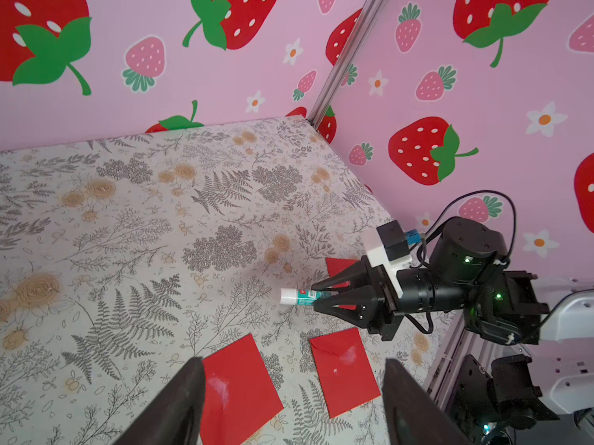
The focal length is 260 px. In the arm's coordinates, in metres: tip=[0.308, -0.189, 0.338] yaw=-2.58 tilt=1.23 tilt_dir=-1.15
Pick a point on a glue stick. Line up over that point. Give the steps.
Glue stick: at (293, 295)
Going straight down, the gripper lands at: (199, 439)
Offset right in the image ≈ 0.075 m
Offset up in the image ≈ 0.137 m
Image right, in the arm's axes = (cos(yaw), sin(yaw)) = (cos(-2.58), sin(-2.58)) = (-0.846, -0.533)
Image up, in the arm's axes = (-sin(yaw), cos(yaw)) = (0.533, -0.846)
Move = offset right · image right + offset up · image up = 0.075 · (-0.846, -0.533) + 0.137 · (0.533, -0.846) = (0.010, -0.156) m
Goal = tip + move = (0.308, -0.189) + (0.010, -0.156) = (0.318, -0.345) m
Length of the move = √(0.010² + (-0.156)²) = 0.156 m
Lined up before the move (within 0.02 m)? 0.156 ≥ 0.02, so no
